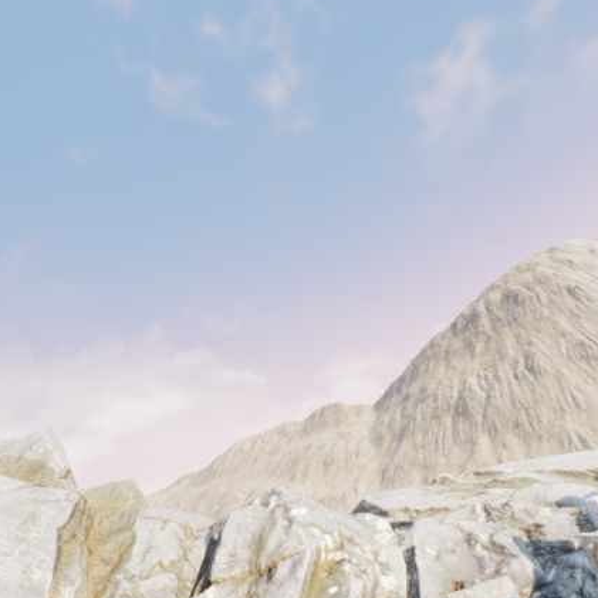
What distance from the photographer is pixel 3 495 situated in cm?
1548

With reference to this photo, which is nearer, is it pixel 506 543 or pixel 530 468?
pixel 506 543

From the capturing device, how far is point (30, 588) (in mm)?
12759

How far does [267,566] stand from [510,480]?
65.1ft

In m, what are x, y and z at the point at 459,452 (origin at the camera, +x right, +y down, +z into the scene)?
(25.71, 24.76, 68.20)

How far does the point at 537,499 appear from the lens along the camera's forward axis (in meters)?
21.6

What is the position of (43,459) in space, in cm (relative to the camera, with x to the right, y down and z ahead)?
(-991, 644, 1818)

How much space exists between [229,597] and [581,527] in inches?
568

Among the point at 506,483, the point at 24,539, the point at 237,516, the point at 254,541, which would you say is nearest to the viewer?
the point at 24,539

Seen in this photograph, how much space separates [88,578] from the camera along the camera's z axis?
14.6m

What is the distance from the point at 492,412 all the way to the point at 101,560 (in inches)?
2628

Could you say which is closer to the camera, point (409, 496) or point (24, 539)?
point (24, 539)

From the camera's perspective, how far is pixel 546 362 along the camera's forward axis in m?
70.7

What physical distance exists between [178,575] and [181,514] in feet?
10.1

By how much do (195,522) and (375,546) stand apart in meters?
7.97

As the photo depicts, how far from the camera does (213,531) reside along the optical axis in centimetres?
1879

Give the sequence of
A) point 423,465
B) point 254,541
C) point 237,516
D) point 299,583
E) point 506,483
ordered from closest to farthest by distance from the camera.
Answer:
point 299,583, point 254,541, point 237,516, point 506,483, point 423,465

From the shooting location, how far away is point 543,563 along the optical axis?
1533 centimetres

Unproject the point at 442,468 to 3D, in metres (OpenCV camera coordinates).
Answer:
(22.66, 26.84, 67.19)

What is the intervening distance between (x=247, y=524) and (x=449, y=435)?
65.0m

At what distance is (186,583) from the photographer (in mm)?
15880

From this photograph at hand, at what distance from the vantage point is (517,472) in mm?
27988

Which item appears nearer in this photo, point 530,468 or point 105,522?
point 105,522
